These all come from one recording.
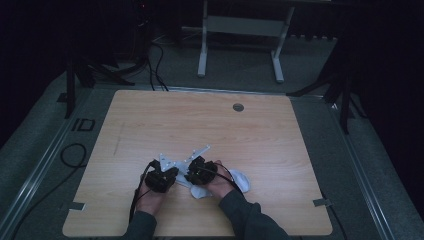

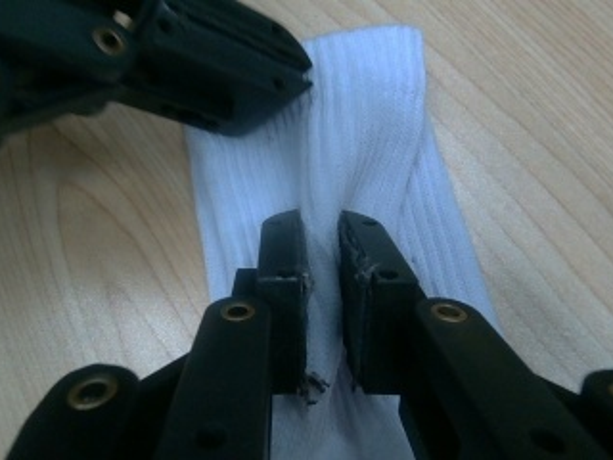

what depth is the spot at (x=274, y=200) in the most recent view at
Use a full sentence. The distance between the lens and the spot at (x=274, y=200) in the most recent view is 10.6 centimeters.
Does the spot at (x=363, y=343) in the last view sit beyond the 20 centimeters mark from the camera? no
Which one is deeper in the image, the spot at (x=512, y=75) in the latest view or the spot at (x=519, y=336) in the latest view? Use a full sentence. Comparing the spot at (x=512, y=75) in the latest view and the spot at (x=519, y=336) in the latest view, the more distant object is the spot at (x=512, y=75) in the latest view.
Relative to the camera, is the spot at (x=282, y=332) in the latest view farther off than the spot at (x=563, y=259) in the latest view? no
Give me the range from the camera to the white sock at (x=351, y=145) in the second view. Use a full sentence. The depth of the white sock at (x=351, y=145) in the second view is 10.2 centimeters.
